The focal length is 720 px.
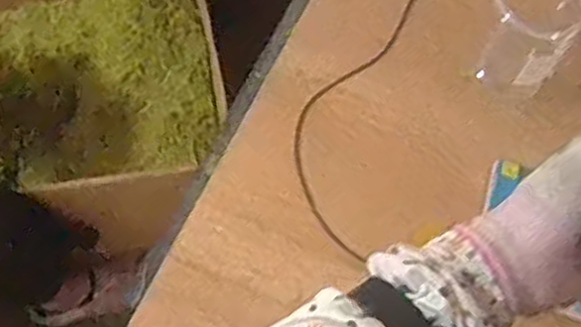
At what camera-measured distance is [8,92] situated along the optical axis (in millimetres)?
1296

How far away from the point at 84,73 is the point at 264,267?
2.403 feet

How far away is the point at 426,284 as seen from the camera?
14.55 inches

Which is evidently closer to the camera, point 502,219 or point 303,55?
point 502,219

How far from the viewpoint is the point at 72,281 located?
131.0 centimetres

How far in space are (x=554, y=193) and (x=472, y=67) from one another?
1.275 ft

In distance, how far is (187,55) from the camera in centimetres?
123.0

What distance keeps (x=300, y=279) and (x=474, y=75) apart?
11.28 inches

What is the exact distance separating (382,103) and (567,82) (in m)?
0.20

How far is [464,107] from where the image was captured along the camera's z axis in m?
0.73

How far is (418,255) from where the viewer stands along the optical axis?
1.260 ft

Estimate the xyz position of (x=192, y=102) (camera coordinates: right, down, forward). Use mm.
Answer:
(-163, -102, 1197)

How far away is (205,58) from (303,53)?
0.53m

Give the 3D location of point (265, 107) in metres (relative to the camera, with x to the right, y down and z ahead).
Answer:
(-0.025, -0.055, 0.708)

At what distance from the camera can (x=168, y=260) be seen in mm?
639

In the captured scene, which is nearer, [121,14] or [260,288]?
[260,288]

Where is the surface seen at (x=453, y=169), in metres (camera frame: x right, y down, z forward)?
(0.158, 0.006, 0.707)

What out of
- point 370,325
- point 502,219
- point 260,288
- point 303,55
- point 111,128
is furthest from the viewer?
point 111,128

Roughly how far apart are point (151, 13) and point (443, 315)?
97.9 centimetres

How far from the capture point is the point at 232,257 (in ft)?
2.13

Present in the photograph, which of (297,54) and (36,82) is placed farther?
(36,82)

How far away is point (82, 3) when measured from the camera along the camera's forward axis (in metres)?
1.35

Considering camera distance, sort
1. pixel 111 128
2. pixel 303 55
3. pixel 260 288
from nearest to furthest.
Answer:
pixel 260 288 < pixel 303 55 < pixel 111 128
